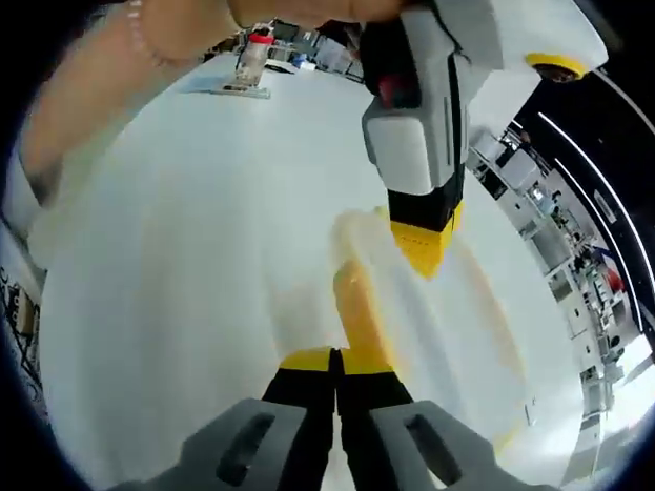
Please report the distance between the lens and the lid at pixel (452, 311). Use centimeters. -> 23.4
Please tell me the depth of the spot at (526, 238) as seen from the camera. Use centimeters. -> 138.8
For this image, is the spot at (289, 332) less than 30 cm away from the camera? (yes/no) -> yes
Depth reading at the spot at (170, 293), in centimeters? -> 13.7
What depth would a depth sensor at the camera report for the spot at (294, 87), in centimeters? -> 61.9
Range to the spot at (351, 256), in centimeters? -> 23.0
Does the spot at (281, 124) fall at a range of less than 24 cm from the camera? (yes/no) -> no
